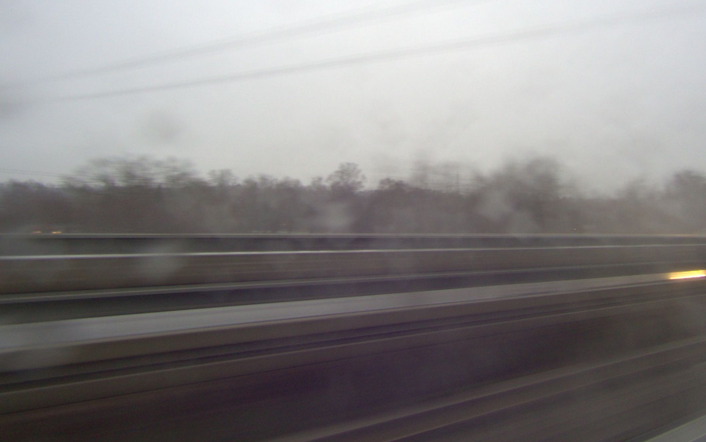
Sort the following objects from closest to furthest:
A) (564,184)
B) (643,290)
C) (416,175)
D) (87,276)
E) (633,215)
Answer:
(87,276), (643,290), (416,175), (564,184), (633,215)

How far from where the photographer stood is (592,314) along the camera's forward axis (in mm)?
4364

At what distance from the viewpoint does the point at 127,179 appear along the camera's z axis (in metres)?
3.86

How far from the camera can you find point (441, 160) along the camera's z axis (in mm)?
27035

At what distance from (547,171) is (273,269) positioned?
29.6m

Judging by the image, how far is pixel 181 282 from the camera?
2.73 metres

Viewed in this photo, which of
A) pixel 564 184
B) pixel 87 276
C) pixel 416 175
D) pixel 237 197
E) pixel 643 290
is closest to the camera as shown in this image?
pixel 87 276

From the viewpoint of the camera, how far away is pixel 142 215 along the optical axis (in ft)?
12.4

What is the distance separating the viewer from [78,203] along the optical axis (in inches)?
139

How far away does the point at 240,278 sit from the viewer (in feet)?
9.55

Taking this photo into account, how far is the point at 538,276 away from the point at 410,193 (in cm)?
1838

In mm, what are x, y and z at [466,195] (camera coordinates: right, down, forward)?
(7096, -1538, 26507)

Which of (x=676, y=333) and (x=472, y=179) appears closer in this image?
(x=676, y=333)

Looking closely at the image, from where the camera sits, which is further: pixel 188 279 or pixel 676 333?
pixel 676 333

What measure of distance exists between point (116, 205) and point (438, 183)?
81.2 feet

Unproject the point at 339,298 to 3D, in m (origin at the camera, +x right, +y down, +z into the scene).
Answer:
(-0.14, 0.77, 4.50)

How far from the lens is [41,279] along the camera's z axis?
2.42 metres

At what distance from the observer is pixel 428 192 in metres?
25.0

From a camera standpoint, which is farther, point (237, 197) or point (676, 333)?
point (676, 333)

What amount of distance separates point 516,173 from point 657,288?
26.3 meters

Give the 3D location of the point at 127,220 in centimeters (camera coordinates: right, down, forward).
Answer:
(-187, -1, 372)

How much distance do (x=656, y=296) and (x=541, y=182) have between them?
26.4m

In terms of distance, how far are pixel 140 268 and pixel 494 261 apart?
9.49 ft
